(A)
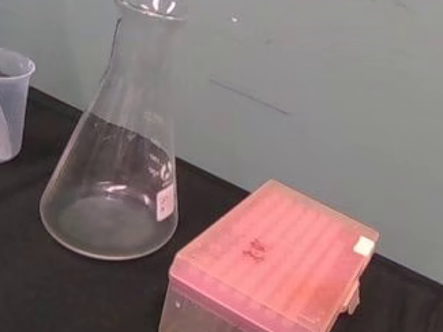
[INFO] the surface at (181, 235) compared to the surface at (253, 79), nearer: surface at (181, 235)
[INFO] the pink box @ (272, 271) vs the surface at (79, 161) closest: pink box @ (272, 271)
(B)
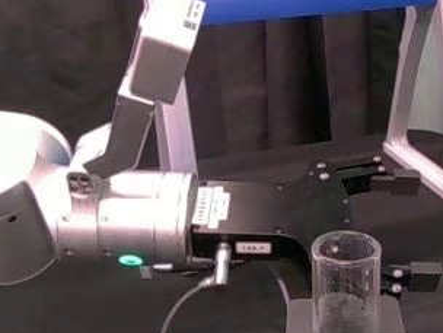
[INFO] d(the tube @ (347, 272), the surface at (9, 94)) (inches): 52.6
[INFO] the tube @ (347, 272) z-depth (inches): 5.6
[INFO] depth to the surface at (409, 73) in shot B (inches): 25.6
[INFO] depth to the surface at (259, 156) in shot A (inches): 29.1
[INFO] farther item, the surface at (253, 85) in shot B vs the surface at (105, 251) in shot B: surface at (253, 85) in shot B
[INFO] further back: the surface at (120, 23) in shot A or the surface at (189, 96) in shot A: surface at (189, 96) in shot A
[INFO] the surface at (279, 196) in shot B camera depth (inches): 14.4
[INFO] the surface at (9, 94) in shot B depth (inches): 53.8
